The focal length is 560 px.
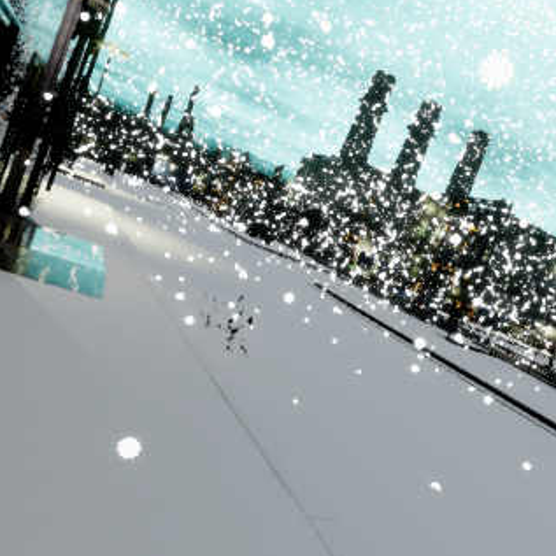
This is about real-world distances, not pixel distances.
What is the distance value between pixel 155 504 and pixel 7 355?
277cm

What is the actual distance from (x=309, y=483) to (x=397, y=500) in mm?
1715

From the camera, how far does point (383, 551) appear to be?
210 inches

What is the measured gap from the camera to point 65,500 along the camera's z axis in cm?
401

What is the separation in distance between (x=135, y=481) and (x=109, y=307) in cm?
542

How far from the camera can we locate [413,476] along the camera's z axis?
767cm

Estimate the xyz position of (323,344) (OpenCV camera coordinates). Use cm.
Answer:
(134, 188, 1521)

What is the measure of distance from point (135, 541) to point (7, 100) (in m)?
6.15

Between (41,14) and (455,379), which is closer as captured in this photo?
(41,14)

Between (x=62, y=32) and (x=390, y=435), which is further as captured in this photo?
(x=62, y=32)

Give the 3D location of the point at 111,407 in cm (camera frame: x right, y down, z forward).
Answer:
(-161, 132, 579)

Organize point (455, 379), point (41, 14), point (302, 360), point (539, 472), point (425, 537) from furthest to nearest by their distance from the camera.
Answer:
point (455, 379) > point (302, 360) > point (539, 472) > point (41, 14) > point (425, 537)

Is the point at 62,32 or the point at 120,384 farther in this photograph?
the point at 62,32

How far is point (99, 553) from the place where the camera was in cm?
360

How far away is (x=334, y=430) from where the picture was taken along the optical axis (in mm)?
8433

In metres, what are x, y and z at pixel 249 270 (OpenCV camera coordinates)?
(-1.12, -0.22, 26.86)

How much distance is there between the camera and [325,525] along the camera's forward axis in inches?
190

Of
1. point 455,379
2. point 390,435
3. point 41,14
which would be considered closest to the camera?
point 41,14

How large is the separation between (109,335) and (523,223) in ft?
31.0

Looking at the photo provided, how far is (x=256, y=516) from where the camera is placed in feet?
15.2

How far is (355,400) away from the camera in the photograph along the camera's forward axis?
1060 centimetres

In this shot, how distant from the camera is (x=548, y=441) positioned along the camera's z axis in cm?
1376

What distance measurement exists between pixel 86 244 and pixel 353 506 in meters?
9.58
